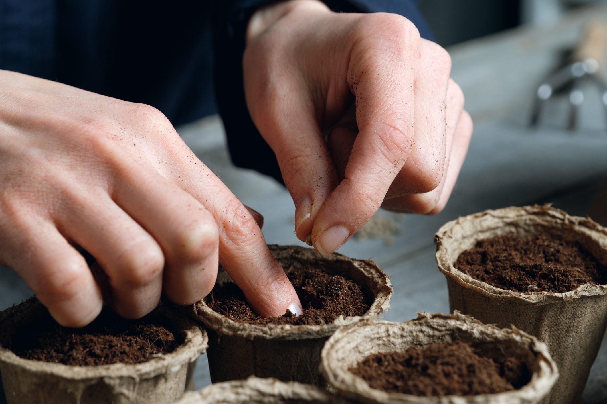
- distance from camera to the biodegradable fiber pot @ (420, 337)?
- about 29.0 centimeters
- Looking at this picture, how long is the biodegradable fiber pot @ (420, 337)?
- about 8.0 centimeters
